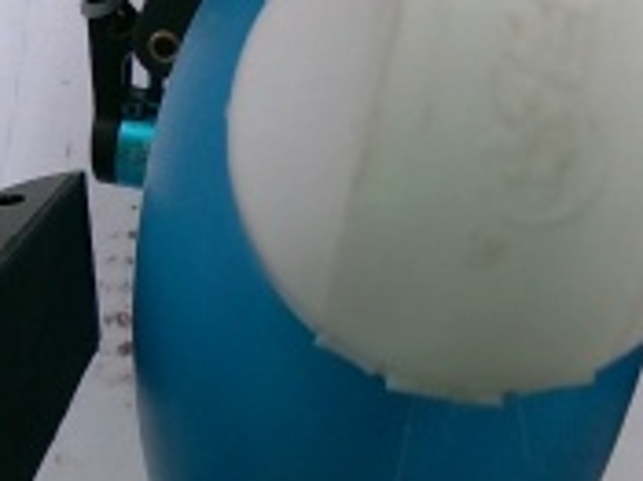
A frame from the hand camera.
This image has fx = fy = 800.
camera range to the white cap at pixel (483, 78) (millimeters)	62
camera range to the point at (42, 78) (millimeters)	320
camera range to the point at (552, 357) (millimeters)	82
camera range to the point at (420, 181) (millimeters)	61
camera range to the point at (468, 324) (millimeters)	81
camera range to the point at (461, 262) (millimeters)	75
